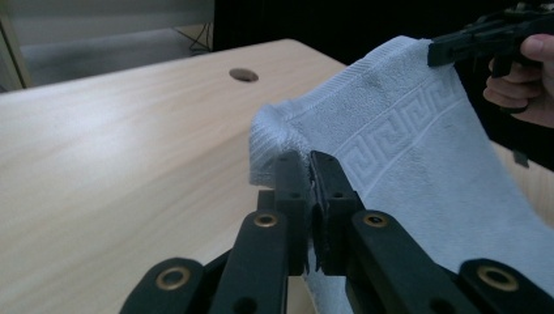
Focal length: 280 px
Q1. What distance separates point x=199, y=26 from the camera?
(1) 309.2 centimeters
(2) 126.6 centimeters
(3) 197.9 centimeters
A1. (3) 197.9 centimeters

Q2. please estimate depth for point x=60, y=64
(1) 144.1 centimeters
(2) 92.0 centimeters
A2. (1) 144.1 centimeters

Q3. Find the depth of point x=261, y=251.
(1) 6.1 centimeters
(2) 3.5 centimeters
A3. (1) 6.1 centimeters

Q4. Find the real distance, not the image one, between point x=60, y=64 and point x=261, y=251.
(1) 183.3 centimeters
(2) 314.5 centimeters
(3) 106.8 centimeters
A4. (1) 183.3 centimeters

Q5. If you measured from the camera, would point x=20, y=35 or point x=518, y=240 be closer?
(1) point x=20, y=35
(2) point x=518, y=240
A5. (2) point x=518, y=240

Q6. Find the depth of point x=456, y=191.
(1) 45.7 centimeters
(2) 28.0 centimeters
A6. (2) 28.0 centimeters

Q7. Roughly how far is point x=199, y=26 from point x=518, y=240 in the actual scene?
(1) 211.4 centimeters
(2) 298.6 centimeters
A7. (1) 211.4 centimeters

